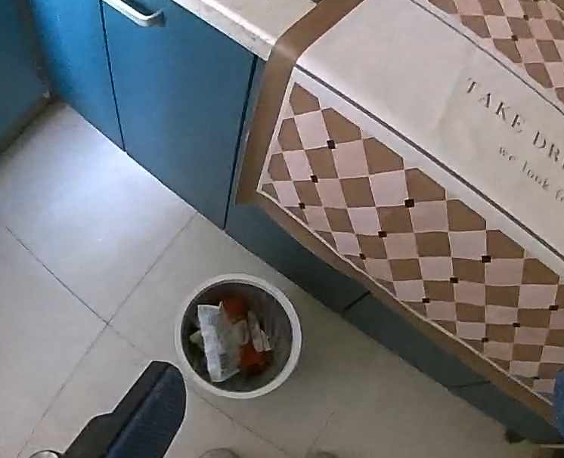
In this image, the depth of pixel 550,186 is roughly 19.3 inches.
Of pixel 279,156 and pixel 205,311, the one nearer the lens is pixel 279,156.
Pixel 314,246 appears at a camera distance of 29.7 inches.
